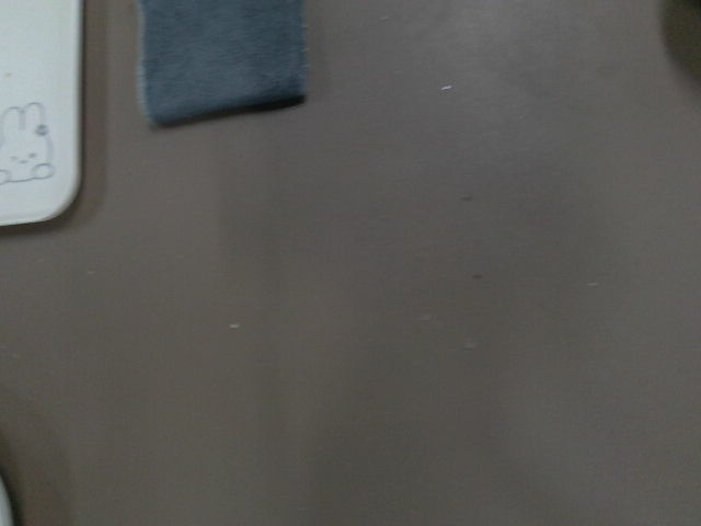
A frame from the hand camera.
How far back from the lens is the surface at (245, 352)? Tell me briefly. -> 0.349 m.
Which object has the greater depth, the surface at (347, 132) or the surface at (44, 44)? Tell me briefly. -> The more distant is the surface at (44, 44).
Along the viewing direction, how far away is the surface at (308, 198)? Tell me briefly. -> Depth: 0.349 m.
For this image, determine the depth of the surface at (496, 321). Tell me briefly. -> It's about 0.314 m away.
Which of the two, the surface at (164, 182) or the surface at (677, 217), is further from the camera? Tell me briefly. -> The surface at (164, 182) lies farther out.
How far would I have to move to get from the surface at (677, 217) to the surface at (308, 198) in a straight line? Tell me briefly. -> About 0.228 m apart.
